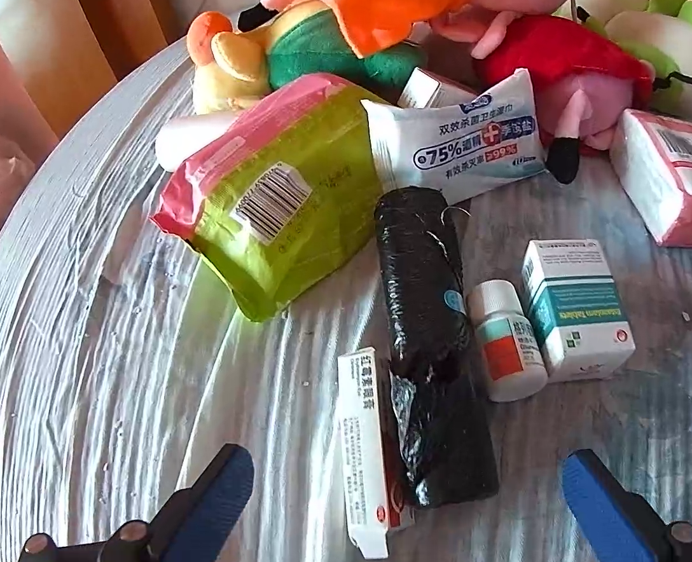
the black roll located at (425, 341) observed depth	0.14 meters
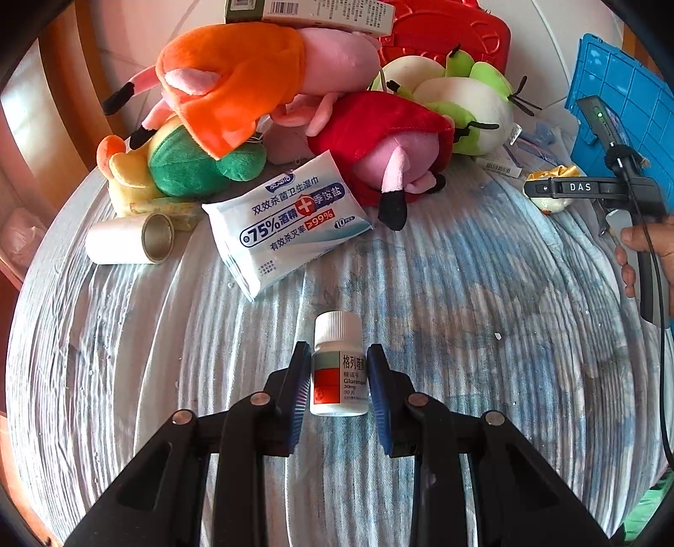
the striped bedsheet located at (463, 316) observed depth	0.15 meters
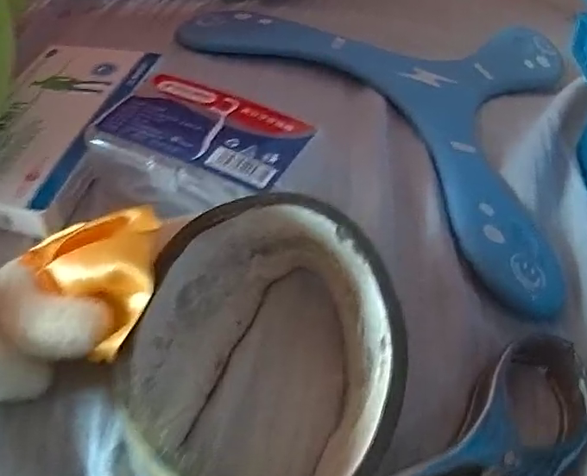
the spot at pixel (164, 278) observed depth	0.14 meters
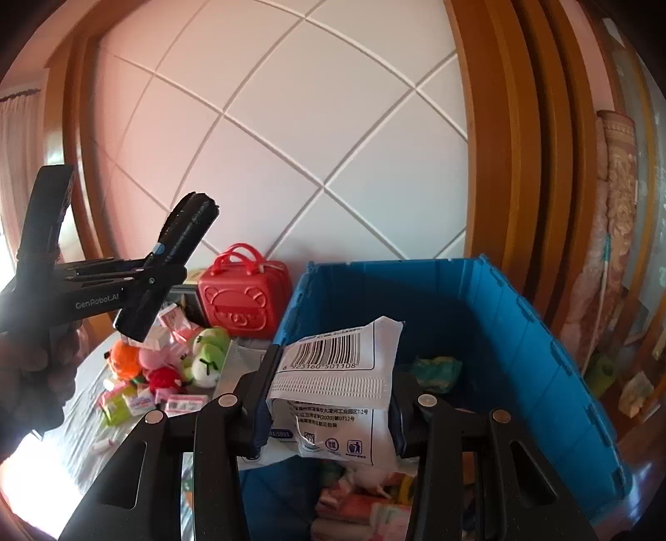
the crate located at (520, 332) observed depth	0.31 meters
